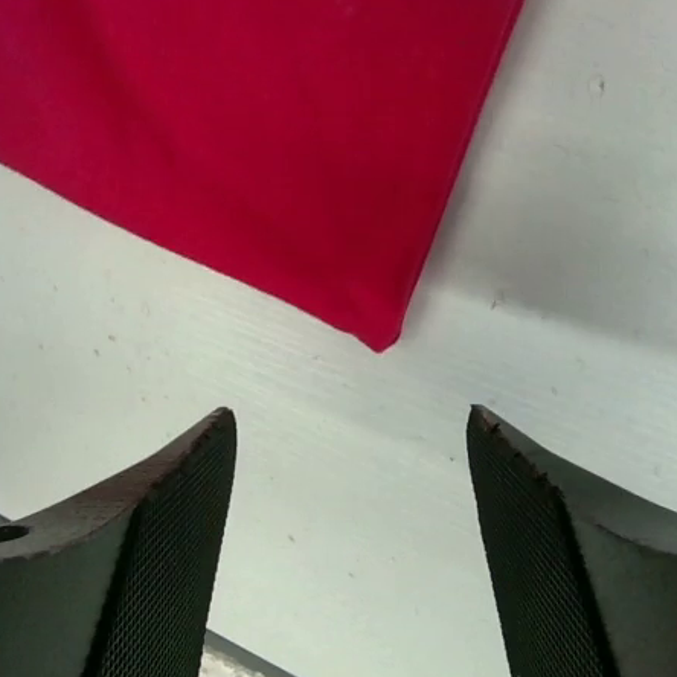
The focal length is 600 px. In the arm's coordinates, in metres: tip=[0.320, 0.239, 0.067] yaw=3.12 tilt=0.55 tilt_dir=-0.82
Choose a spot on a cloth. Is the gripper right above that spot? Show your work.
Cloth: pixel (266, 118)
Where the gripper would land: (422, 314)
Offset right in the image ~ -0.047 m
Offset up in the image ~ 0.060 m
Image right, in the arm's axes = (cos(yaw), sin(yaw)) = (cos(3.12), sin(3.12)) = (-1.000, 0.022)
Image up, in the arm's axes = (-sin(yaw), cos(yaw)) = (-0.022, -1.000)
Move = offset right * image right + offset up * image up = -0.047 * (-1.000, 0.022) + 0.060 * (-0.022, -1.000) = (0.046, -0.061) m
New position = tip + move = (0.320, 0.239) + (0.046, -0.061) = (0.366, 0.178) m
Length of the move = sqrt(0.046**2 + (-0.061)**2) = 0.076 m
Lined up (within 0.02 m)? 0.076 >= 0.02, so no
